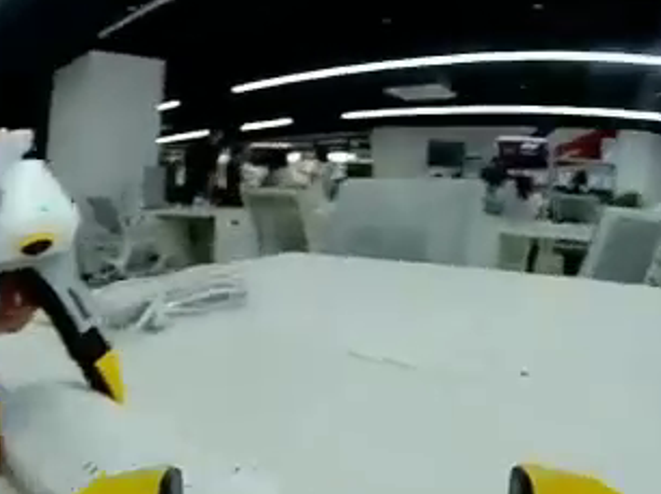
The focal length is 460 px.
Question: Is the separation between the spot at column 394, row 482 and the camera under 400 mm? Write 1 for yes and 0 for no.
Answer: 1

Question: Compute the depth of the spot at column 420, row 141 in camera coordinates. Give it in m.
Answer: 4.83 m

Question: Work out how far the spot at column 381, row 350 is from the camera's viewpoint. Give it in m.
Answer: 0.47 m

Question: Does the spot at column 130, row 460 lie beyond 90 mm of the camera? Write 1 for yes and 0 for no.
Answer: 1

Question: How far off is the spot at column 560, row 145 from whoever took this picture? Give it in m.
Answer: 4.23 m

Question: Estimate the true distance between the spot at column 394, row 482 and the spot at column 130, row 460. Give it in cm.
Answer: 15 cm

